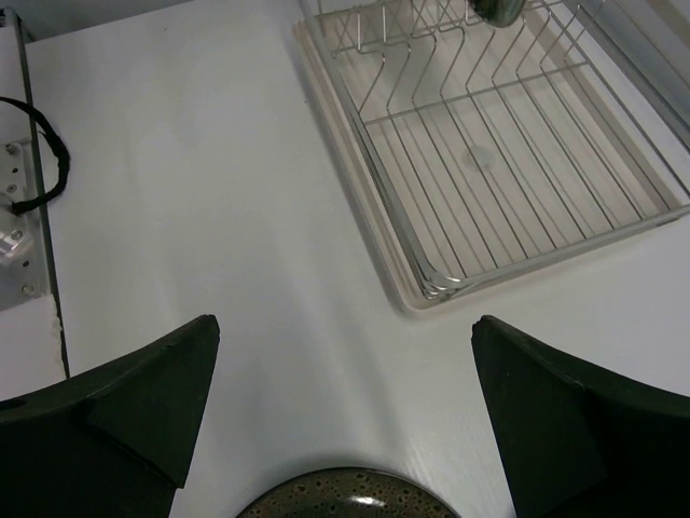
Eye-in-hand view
Is the dish rack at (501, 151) found on the right side of the jaws from the camera's view? Return a boolean.
=> true
Would the gripper still be short of the dish rack after advancing 600 millimeters in the direction it points? Return a boolean.
=> false
Report fingertip-to-brown plate at (339, 491) range. Measure in mm. Reply in plain English.
=> Approximately 241 millimeters.
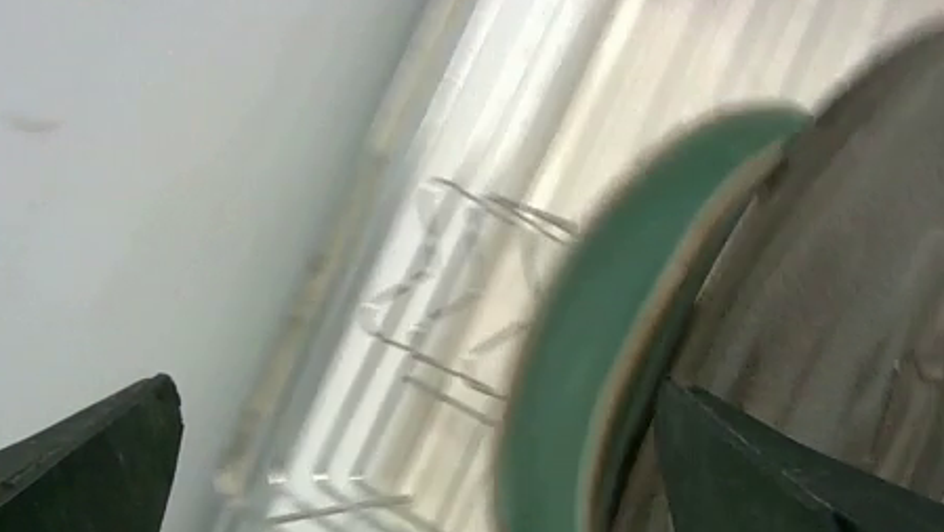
Is the mint-green plate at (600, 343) found on the right side of the jaws from the camera's view? Return a boolean.
=> true
Would the gripper still be short of the mint-green plate after advancing 30 millimeters in the direction it points? Return a boolean.
=> true
